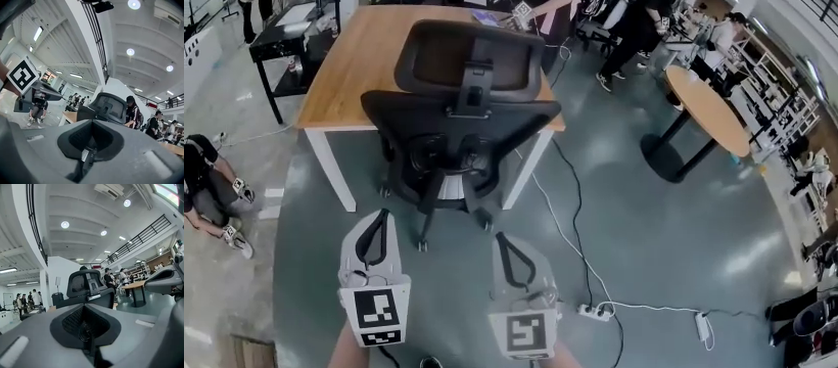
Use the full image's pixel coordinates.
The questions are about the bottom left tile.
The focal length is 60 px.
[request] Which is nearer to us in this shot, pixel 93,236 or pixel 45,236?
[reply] Pixel 45,236.
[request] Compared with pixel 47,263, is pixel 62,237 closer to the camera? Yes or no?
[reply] No.
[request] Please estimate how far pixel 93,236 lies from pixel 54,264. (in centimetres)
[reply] 495cm.
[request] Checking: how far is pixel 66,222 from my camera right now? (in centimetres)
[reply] 252cm.
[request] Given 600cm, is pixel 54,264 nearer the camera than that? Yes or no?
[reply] Yes.
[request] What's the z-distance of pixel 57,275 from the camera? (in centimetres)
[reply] 337cm.
